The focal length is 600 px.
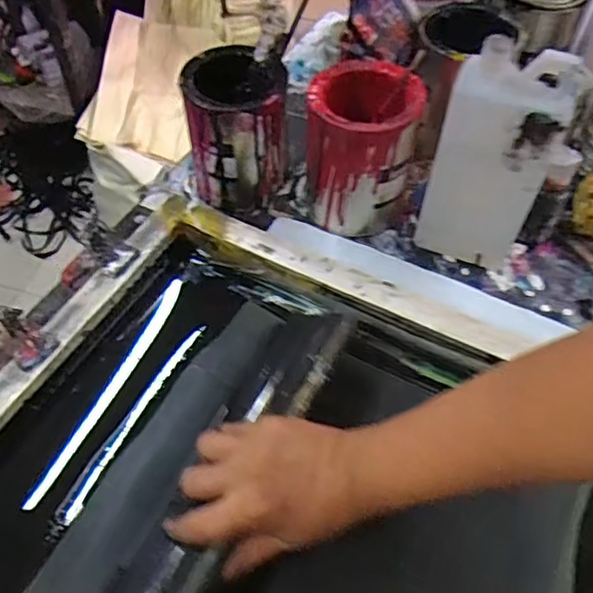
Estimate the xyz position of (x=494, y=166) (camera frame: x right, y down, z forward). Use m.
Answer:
(0.171, -0.113, 0.519)

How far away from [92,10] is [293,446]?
1.655 metres

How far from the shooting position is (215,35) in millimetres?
1711

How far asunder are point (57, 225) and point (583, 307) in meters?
1.587

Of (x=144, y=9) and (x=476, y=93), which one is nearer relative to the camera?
(x=476, y=93)

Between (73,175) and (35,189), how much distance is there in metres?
0.127

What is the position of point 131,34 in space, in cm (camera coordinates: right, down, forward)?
(-47.3, -75.4, 171.9)

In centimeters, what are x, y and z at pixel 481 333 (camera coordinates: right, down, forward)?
(16.6, 3.4, 53.8)

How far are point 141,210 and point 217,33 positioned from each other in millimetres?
1218

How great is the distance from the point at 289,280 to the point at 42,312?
9.95 inches

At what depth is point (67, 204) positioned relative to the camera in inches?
72.53

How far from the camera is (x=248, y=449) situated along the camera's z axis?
42.3 cm

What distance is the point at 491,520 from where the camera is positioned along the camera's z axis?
0.456m

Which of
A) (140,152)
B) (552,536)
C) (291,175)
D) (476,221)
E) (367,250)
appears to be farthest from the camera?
(140,152)

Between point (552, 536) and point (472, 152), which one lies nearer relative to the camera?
point (552, 536)

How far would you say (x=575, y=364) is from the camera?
0.337m

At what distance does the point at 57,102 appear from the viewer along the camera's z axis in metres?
1.783

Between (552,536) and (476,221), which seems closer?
(552,536)

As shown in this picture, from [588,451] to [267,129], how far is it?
0.417m

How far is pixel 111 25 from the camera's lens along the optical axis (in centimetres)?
171.7

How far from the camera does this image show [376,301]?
0.555m

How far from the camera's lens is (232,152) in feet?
2.017

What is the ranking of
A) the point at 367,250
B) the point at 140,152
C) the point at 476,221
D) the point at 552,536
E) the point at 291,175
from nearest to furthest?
the point at 552,536, the point at 476,221, the point at 367,250, the point at 291,175, the point at 140,152
